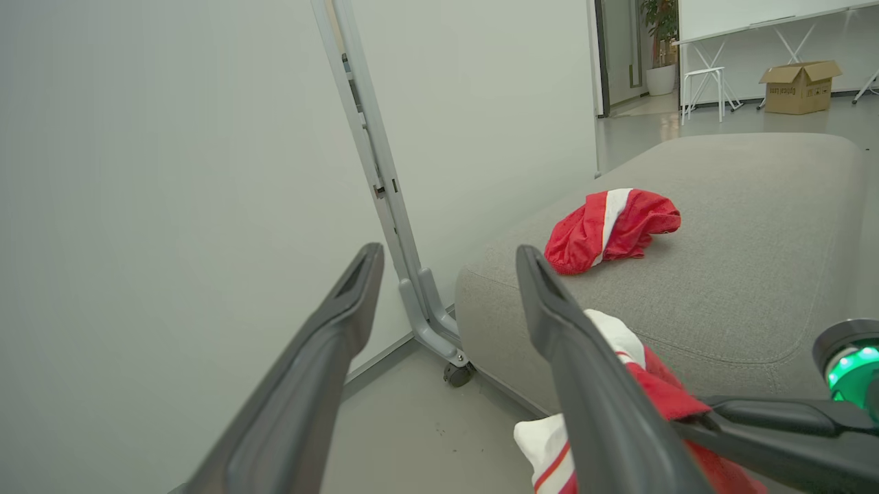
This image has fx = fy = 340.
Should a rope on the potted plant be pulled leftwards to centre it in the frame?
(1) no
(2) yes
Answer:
(2)
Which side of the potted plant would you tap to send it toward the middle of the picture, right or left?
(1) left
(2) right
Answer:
(2)
